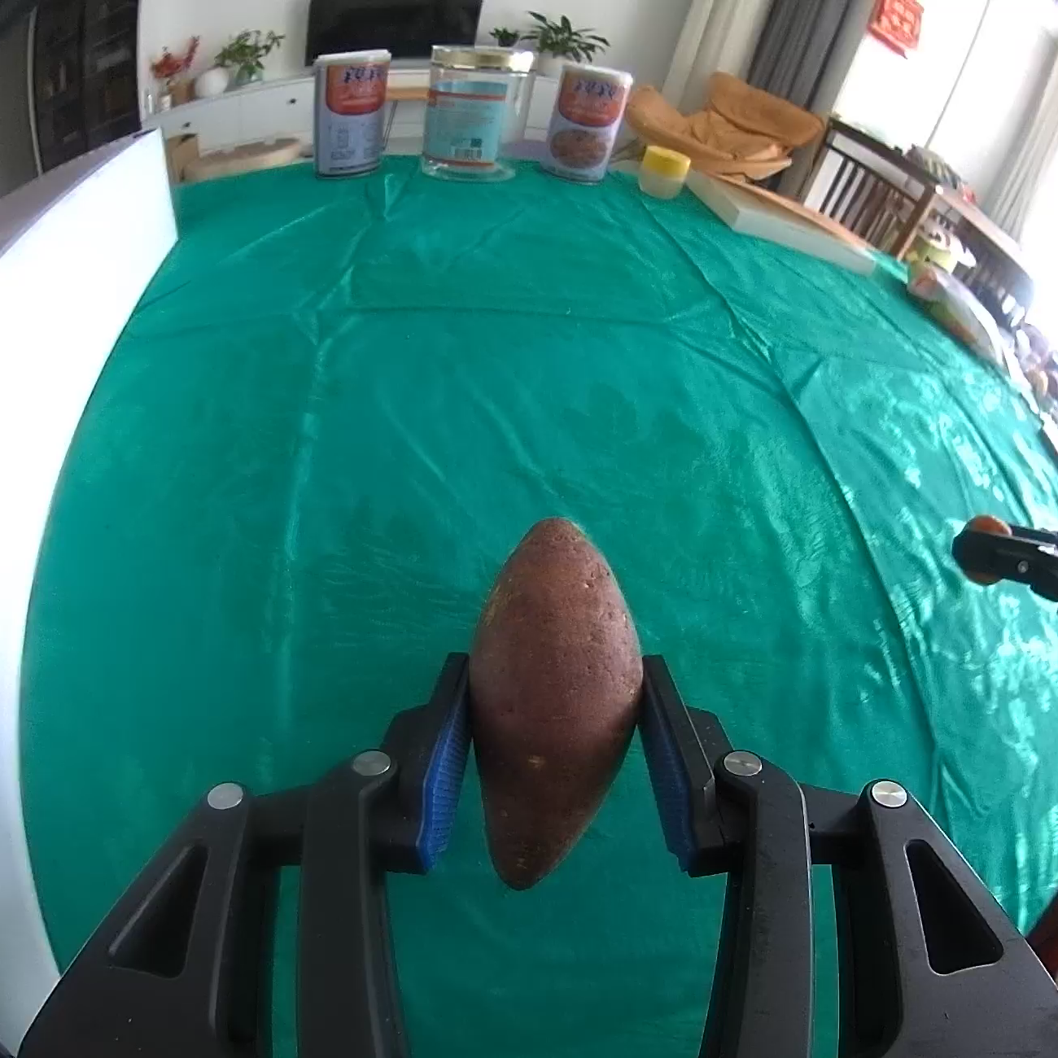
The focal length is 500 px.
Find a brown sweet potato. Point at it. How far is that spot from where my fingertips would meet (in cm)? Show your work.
Where the fingertips would meet: at (551, 669), depth ≈ 13.1 cm
Brown sweet potato: at (556, 692), depth ≈ 9.2 cm
Forward = object depth − fingertip depth = 9.2 − 13.1 = -3.9 cm
Right of the fingertips ≈ 0.1 cm
Down from the fingertips ≈ -0.6 cm
Straight-line distance = √(forward² + right² + down²) = √((-3.9)² + 0.1² + (-0.6)²) = 3.9 cm
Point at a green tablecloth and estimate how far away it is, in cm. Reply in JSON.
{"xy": [477, 391], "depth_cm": 20.3}
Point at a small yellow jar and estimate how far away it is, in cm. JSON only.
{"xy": [663, 169], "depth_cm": 38.1}
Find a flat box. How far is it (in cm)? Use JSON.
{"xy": [788, 219], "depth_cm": 40.0}
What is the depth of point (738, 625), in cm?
16.7
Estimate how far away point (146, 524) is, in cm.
14.1
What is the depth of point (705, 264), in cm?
32.6
